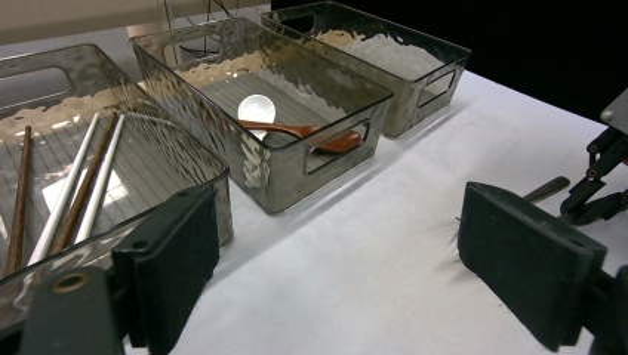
[request] How far away from the viewer does the point at 378,221 sit (inches)? Tell me briefly.
[reply] I'd estimate 11.6 inches.
[request] what is distance of the point at 523,176 to the camera
In inches, please. Tell me briefly.
[reply] About 14.2 inches from the camera.
[request] what is distance of the point at 255,144 to the camera
In inches, please. Tell me briefly.
[reply] 9.6 inches.
[request] How far from the camera would you say the point at 239,154 is (inches)? Tell me briefly.
[reply] It's roughly 10.8 inches from the lens.
[request] Depth of the point at 305,197 from the viewer (inches)? Tell me briefly.
[reply] Roughly 11.9 inches.
[request] Looking at this photo, what's the depth of the point at 470,298 (inches)? Tell me briefly.
[reply] Roughly 9.7 inches from the viewpoint.
